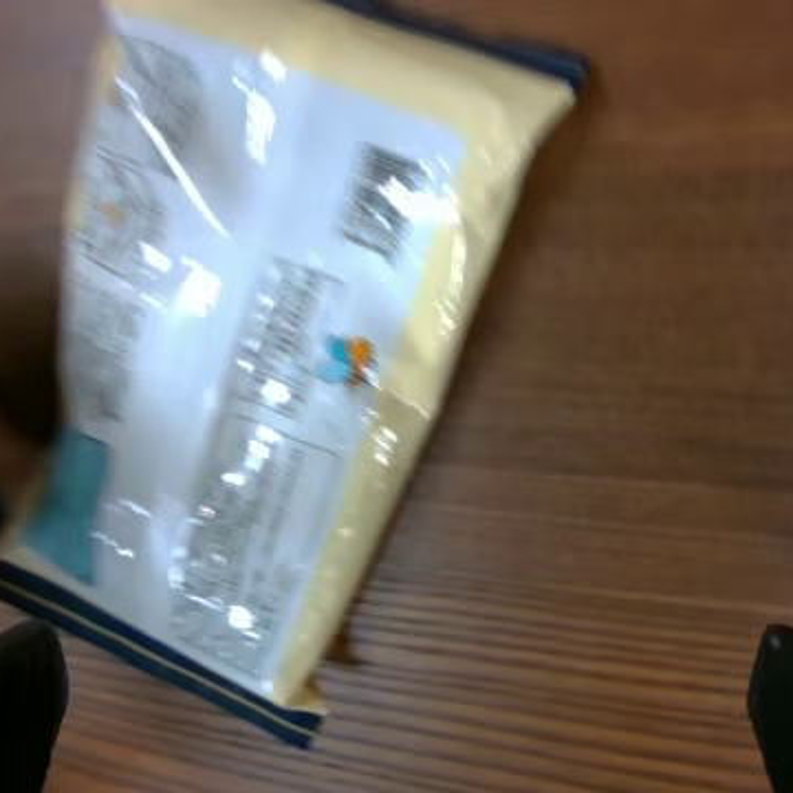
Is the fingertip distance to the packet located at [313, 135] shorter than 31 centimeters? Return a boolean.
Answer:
True
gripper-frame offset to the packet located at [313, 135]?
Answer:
Left 2.6 centimeters, up 5.5 centimeters, forward 13.1 centimeters
